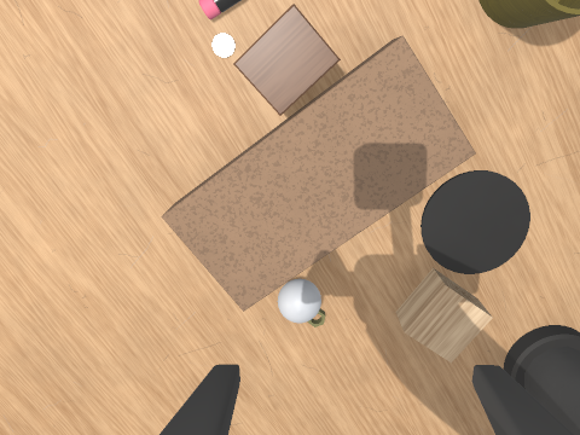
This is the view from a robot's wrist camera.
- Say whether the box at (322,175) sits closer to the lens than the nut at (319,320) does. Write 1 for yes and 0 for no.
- 1
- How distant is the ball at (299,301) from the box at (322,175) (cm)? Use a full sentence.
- The estimated distance from the ball at (299,301) to the box at (322,175) is 11.3cm.
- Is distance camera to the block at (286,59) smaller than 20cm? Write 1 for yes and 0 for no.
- 0
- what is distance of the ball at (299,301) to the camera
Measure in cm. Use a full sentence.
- The camera sees the ball at (299,301) at a depth of 39.7cm.
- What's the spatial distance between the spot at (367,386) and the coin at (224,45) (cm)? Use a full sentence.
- As the crow flies, the spot at (367,386) to the coin at (224,45) is 35.2cm.
